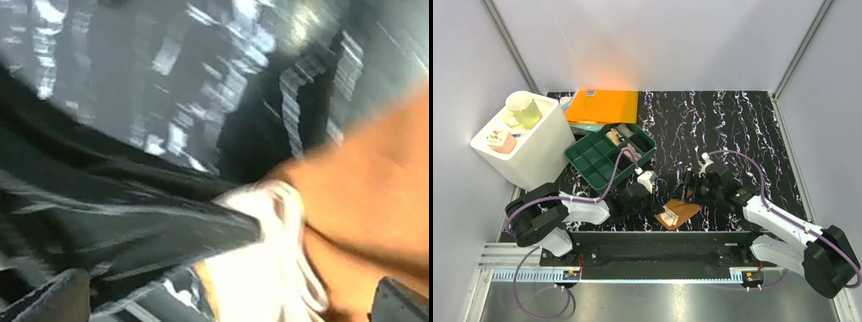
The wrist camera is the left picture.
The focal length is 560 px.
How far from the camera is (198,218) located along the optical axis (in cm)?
21.1

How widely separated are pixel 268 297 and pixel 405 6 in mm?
117

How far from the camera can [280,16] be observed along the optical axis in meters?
0.224

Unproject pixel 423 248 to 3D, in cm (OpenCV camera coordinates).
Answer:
(6.8, 2.8, 17.8)

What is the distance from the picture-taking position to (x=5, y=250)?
18.6 centimetres

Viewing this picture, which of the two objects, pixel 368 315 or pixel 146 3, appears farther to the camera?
pixel 146 3

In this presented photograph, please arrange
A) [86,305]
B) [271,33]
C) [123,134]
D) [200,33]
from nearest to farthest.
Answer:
1. [86,305]
2. [271,33]
3. [200,33]
4. [123,134]

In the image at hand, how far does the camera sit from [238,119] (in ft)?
0.816

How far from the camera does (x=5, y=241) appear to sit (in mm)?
184

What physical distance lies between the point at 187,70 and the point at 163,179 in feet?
0.221

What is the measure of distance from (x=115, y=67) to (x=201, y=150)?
0.239 feet

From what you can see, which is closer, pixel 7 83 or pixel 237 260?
pixel 7 83

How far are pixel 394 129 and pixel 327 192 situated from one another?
0.110ft

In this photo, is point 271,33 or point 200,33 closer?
point 271,33

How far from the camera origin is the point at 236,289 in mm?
228

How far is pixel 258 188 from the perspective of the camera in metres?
0.227

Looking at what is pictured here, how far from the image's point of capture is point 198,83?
0.860 feet

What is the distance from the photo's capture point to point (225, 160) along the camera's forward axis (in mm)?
258

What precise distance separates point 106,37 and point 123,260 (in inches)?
5.43

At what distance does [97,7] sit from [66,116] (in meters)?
0.112

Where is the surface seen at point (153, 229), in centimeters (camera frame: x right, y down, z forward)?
(-2.3, 2.6, 21.0)

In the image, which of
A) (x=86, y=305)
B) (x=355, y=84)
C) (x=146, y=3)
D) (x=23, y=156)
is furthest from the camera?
(x=146, y=3)

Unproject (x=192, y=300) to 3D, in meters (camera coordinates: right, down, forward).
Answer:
(-0.011, 0.074, 0.292)
